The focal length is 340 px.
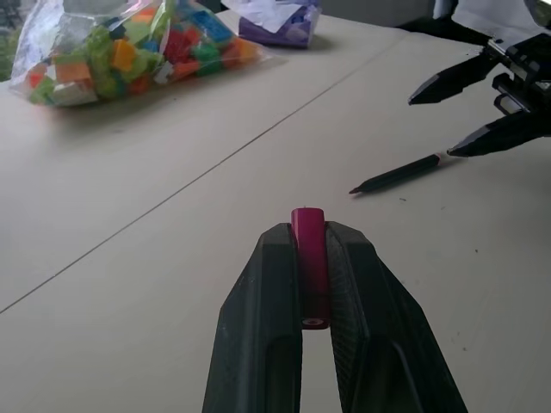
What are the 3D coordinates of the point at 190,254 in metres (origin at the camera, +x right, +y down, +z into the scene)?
(-0.061, 0.033, 0.238)

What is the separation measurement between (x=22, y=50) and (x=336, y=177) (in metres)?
0.359

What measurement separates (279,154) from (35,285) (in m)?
0.220

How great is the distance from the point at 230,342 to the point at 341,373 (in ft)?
0.091

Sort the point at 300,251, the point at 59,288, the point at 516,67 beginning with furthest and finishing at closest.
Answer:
1. the point at 516,67
2. the point at 59,288
3. the point at 300,251

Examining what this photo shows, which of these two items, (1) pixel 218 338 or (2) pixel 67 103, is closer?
(1) pixel 218 338

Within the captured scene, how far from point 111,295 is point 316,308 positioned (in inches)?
7.04

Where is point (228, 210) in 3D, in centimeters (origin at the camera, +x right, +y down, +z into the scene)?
(-3.9, 0.2, 27.0)

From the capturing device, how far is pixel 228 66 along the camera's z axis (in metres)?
0.477

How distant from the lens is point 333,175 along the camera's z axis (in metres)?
0.301

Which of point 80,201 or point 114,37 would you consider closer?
point 80,201

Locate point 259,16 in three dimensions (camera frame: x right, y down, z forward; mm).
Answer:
(-27, -293, 508)

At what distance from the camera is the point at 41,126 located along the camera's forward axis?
367 millimetres

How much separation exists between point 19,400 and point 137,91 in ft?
1.119

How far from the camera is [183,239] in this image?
0.813 ft

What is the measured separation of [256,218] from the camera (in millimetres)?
264

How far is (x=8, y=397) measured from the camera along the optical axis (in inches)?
6.69

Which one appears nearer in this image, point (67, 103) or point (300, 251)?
point (300, 251)

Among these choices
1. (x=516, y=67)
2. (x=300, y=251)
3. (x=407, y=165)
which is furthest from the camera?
(x=407, y=165)

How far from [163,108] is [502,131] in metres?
0.340

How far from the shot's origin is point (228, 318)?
0.221ft

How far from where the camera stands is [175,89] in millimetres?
428

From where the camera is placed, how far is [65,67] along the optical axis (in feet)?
1.124
